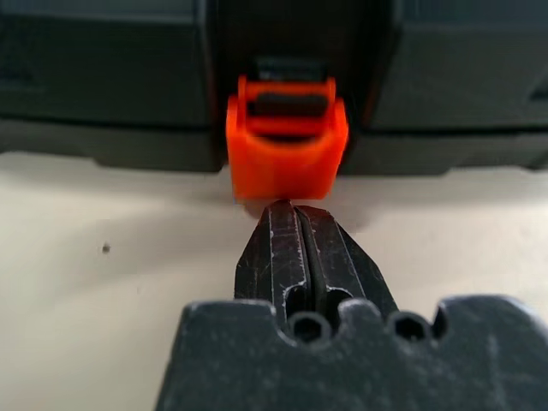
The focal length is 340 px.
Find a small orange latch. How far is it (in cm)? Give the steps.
Location: (288, 159)
Edge pixels: (226, 139), (348, 135)
Apparent size = √((348 - 226)² + (139 - 135)²) = 122 px
Physical size ≈ 2.5 cm
Distance from the camera = focal length · physical size / apparent size = 340 · 2.5 / 122 = 7.0 cm
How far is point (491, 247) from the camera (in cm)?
9.8
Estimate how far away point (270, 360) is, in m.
0.05
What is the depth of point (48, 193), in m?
0.10
